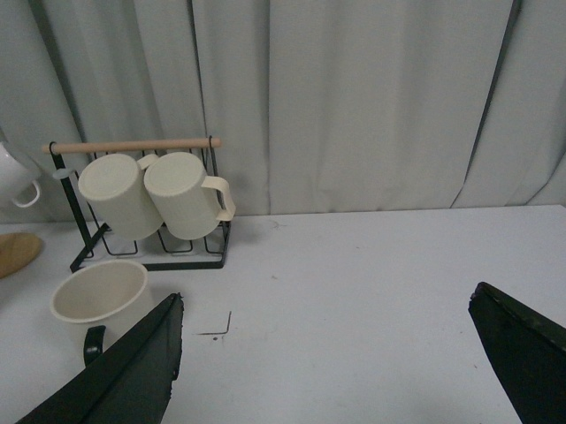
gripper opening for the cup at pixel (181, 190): 8 cm
